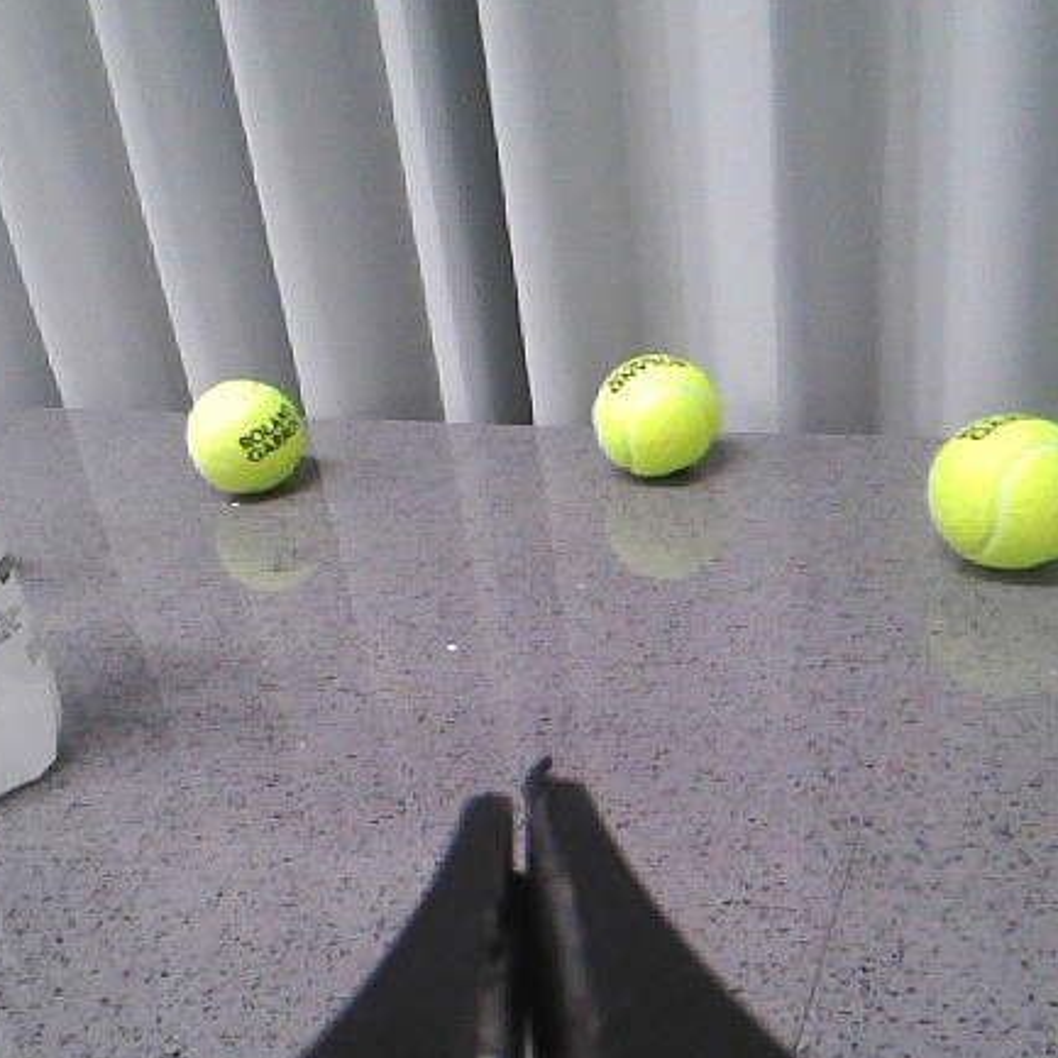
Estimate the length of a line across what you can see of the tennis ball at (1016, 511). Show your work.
Physical size ≈ 6.3 cm
Opposite edges: (1016, 416), (1016, 568)
Size in pixels = 568 - 416 = 152 px
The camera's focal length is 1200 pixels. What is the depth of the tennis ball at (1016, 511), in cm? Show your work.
Distance = focal length × physical size / size in pixels = 1200 × 6.3 / 152 = 49.7 cm
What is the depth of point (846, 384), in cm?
72.0
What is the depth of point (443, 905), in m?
0.090
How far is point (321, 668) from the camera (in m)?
0.534
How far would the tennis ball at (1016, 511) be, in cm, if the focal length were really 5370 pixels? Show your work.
Distance = focal length × physical size / size in pixels = 5370 × 6.3 / 152 = 222.6 cm
